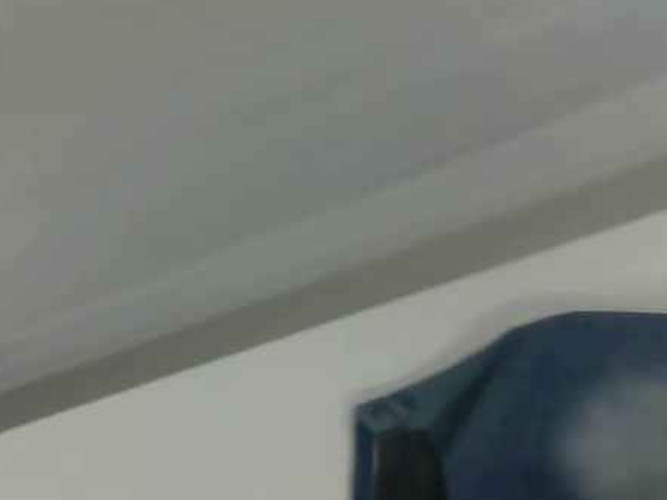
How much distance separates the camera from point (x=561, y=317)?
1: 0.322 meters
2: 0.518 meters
2
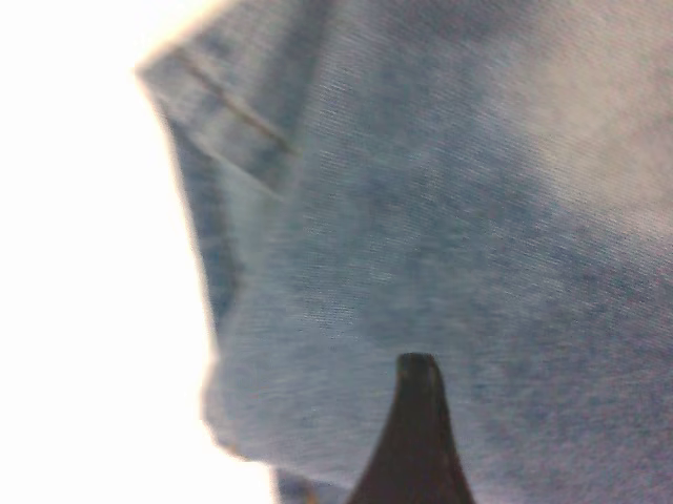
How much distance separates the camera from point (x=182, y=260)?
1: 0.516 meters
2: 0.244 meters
2
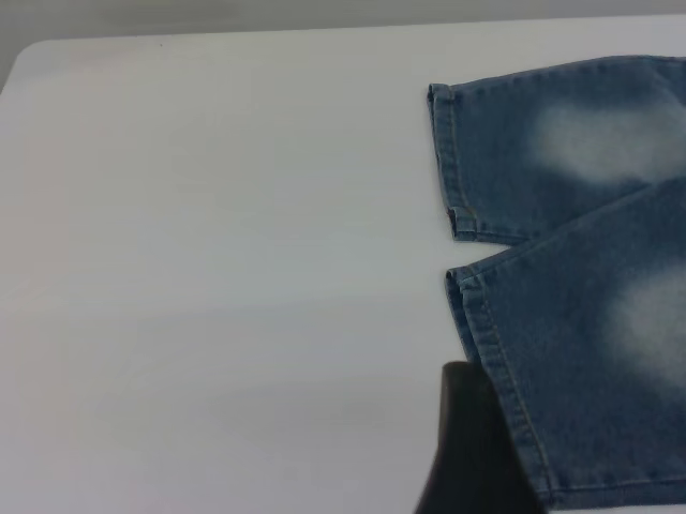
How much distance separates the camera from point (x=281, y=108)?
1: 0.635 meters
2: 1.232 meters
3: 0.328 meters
1
